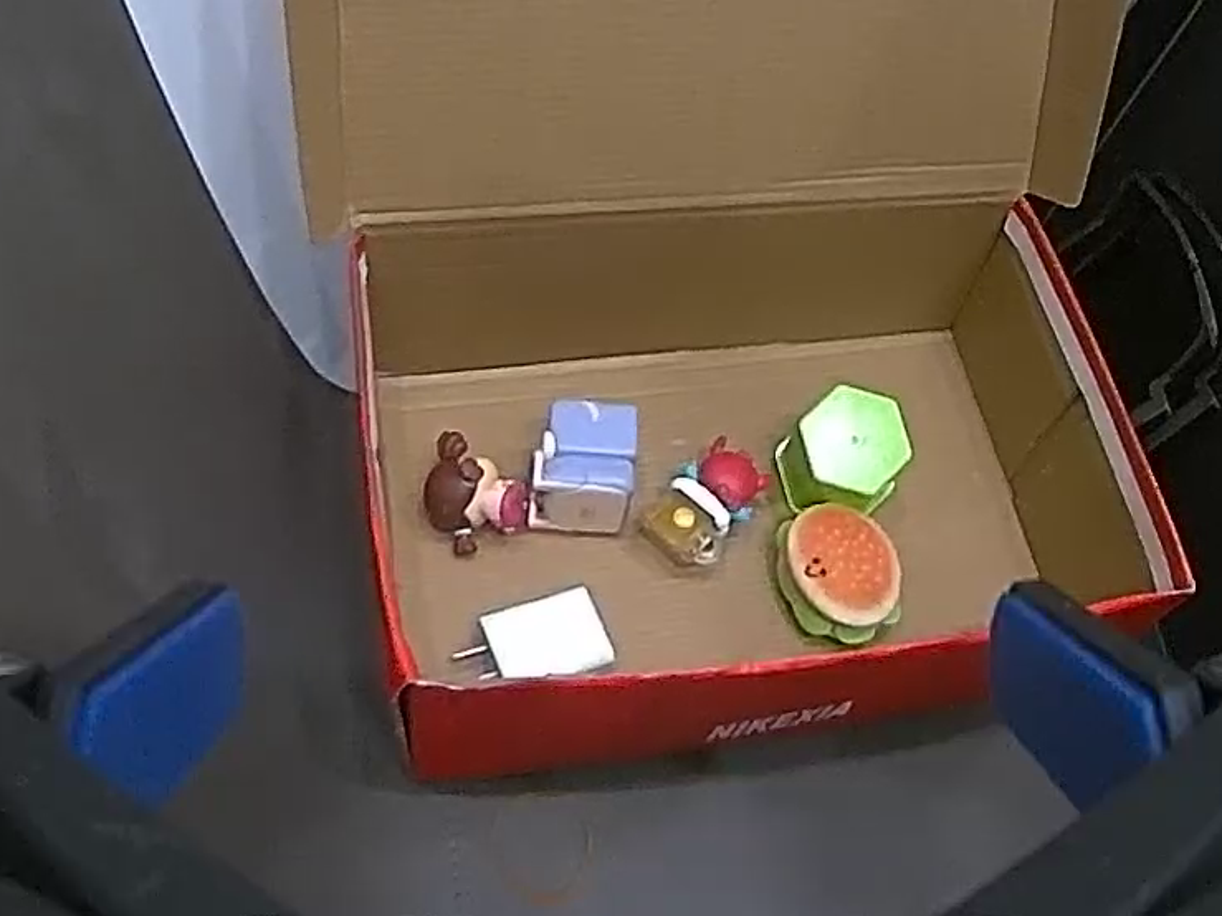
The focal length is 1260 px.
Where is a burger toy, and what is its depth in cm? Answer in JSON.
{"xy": [837, 567], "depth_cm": 51.6}
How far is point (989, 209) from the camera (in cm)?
55.4
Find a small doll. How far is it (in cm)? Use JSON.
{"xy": [467, 500], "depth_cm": 51.6}
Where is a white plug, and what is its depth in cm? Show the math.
Position in the image: (543, 630)
Opposite edges: (489, 658), (605, 623)
Size in pixels = √((605 − 489)² + (658 − 623)²) = 121 px
Real size ≈ 4.8 cm
Distance from the camera = focal length × real size / size in pixels = 1260 × 4.8 / 121 = 50.0 cm
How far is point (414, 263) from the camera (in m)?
0.521
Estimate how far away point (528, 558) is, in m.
0.536
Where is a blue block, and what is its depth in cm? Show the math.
Position in the image: (587, 465)
Opposite edges: (580, 531), (589, 399)
Size in pixels = √((589 − 580)² + (531 − 399)²) = 132 px
Real size ≈ 5.6 cm
Distance from the camera = focal length × real size / size in pixels = 1260 × 5.6 / 132 = 53.5 cm
